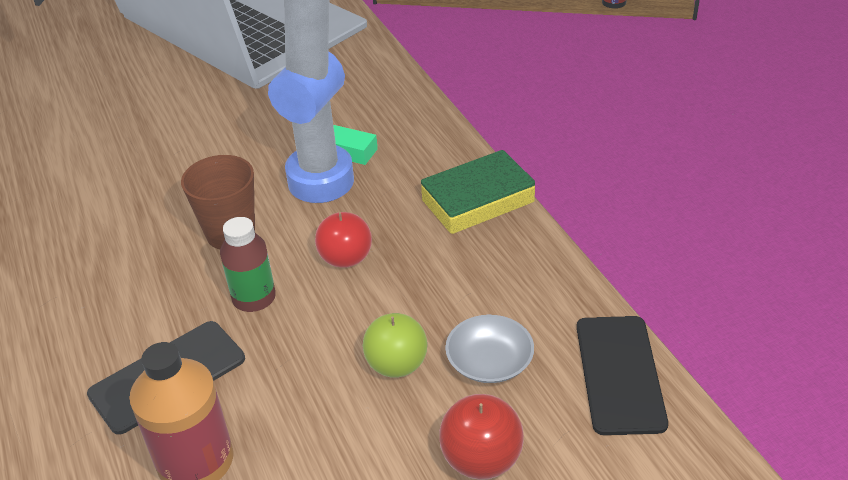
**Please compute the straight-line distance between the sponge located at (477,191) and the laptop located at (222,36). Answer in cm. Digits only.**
43.5

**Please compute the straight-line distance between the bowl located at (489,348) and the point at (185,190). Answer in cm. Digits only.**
36.7

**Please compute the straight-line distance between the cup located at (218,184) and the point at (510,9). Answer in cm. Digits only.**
177.6

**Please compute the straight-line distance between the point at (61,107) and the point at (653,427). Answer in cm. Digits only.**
89.6

